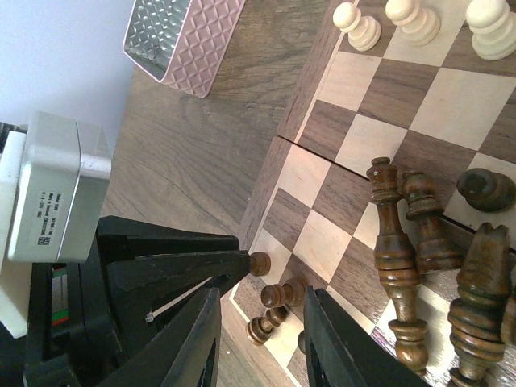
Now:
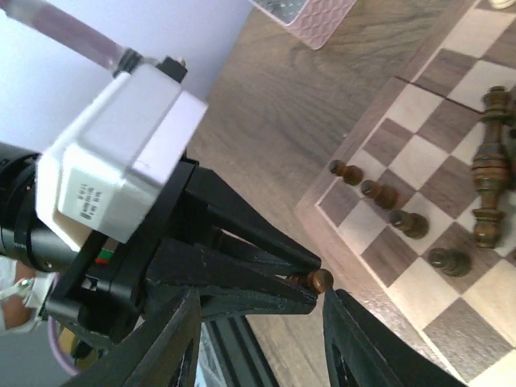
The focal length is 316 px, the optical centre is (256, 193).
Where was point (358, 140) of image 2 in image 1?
[256, 217]
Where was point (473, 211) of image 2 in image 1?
[391, 326]
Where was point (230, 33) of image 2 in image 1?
[124, 82]
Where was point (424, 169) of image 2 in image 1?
[330, 255]
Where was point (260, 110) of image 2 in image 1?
[163, 171]
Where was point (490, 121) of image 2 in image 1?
[383, 204]
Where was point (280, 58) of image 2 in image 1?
[172, 109]
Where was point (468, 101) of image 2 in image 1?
[356, 166]
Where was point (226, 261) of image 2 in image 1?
moved
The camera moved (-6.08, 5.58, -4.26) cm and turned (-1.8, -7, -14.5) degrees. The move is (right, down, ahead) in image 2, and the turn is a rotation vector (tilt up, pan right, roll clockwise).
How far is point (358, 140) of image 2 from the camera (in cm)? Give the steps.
In image 1: (256, 217)
Lens distortion: small
With the camera's turn undone = (256, 217) rotated by (1.8, 7, 14.5) degrees = (290, 211)
Shift in y = 211 - 140 = 71 px
Pixels from centre = 211 - 193 = 18 px
Depth = (focal length * move down - pixels from centre * move ahead) / shift = (316 * 5.58 - 18 * (-4.26)) / 71 = (1763.28 - (-76.68)) / 71 = 1839.96 / 71 = 25.9 cm
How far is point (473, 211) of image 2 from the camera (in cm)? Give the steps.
In image 1: (391, 326)
Lens distortion: small
With the camera's turn undone = (391, 326) rotated by (1.8, 7, 14.5) degrees = (397, 357)
Shift in y = 357 - 211 = 146 px
Pixels from centre = 357 - 193 = 164 px
Depth = (focal length * move down - pixels from centre * move ahead) / shift = (316 * 5.58 - 164 * (-4.26)) / 146 = (1763.28 - (-698.64)) / 146 = 2461.92 / 146 = 16.9 cm
